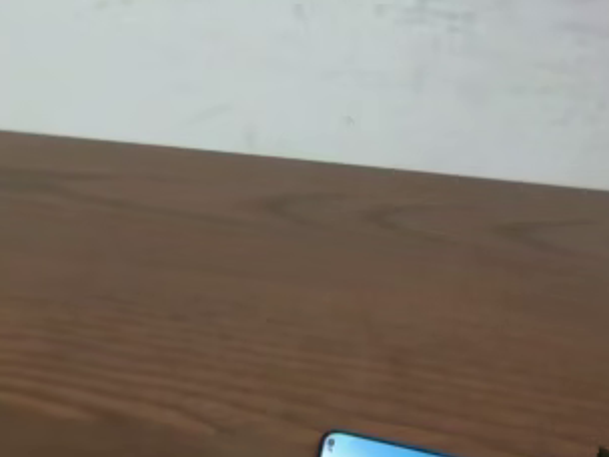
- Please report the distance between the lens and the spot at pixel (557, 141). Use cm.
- Approximately 61 cm.
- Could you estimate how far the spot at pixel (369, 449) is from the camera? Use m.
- Approximately 0.30 m.
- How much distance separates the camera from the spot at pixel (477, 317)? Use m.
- Approximately 0.43 m.
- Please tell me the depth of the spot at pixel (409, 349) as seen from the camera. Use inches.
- Approximately 15 in.
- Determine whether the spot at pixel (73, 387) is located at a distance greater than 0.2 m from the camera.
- Yes.
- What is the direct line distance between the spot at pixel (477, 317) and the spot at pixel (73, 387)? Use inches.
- Approximately 10 in.
